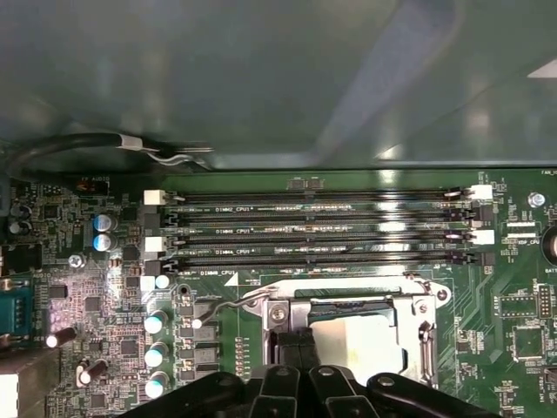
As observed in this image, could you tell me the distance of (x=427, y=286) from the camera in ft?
0.55

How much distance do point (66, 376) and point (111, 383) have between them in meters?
0.02

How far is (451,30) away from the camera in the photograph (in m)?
0.06

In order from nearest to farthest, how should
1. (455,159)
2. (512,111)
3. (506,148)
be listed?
(512,111) → (506,148) → (455,159)

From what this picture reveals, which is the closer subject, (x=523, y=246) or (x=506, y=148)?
(x=506, y=148)

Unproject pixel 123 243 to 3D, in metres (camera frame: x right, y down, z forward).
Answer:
(-0.073, 0.015, 0.164)

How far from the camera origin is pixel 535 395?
0.17 meters

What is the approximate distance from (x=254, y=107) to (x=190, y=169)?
0.255 feet

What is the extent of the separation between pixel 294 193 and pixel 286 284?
0.04m

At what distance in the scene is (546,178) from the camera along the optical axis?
0.18 meters

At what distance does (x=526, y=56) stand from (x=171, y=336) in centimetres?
16.4

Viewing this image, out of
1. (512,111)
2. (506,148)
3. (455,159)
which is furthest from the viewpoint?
(455,159)

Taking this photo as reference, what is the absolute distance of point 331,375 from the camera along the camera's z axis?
10.5 centimetres

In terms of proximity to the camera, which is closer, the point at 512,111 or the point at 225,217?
the point at 512,111

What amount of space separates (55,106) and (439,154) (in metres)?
0.14

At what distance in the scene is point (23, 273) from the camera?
0.523ft

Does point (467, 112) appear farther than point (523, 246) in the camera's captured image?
No

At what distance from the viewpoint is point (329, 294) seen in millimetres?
166

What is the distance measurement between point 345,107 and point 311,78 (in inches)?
0.79

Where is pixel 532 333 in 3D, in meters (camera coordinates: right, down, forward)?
(0.130, 0.061, 0.173)

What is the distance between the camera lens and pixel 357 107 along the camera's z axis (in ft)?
0.30

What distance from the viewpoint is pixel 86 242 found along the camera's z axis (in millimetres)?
163

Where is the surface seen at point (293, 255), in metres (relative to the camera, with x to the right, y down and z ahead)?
(0.008, 0.021, 0.167)
